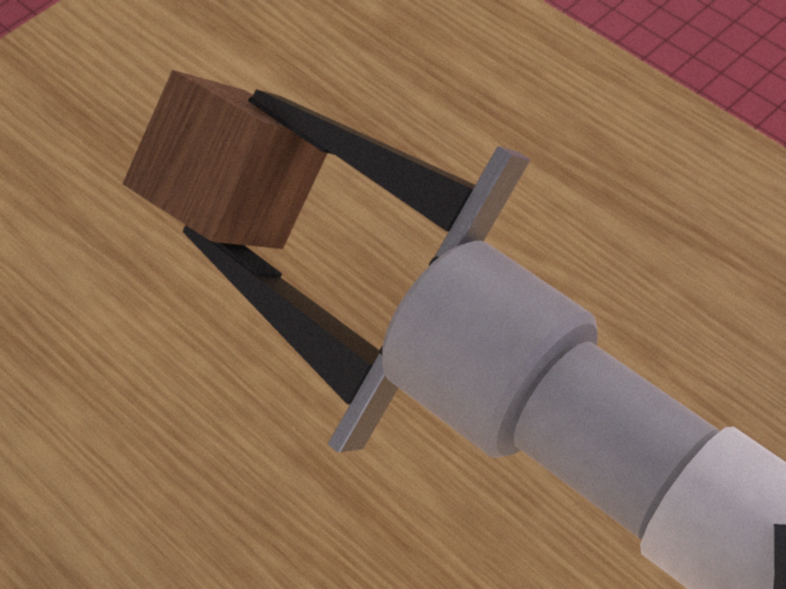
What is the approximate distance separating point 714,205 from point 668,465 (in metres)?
0.232

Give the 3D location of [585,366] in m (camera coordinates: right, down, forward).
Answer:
(0.061, 0.023, 0.446)

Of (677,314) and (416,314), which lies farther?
(677,314)

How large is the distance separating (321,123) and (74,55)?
248 millimetres

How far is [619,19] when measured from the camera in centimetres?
185.6

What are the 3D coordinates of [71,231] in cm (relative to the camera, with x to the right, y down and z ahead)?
(-14.5, -2.8, 63.5)

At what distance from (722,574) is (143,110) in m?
0.382

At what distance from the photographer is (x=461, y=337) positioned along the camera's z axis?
450mm

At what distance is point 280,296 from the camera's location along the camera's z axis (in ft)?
1.663

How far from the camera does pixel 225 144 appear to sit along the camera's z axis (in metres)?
0.503

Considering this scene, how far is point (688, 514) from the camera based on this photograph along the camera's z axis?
41.8 cm

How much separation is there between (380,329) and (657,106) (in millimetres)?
181

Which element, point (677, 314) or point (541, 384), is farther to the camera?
point (677, 314)

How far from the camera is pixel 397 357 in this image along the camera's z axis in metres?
0.465

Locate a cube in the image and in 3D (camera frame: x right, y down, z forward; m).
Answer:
[222,164], at (-0.061, -0.046, 0.503)

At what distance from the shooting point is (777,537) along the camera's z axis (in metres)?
0.402

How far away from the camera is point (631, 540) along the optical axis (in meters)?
0.535

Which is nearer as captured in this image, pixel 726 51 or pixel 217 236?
pixel 217 236
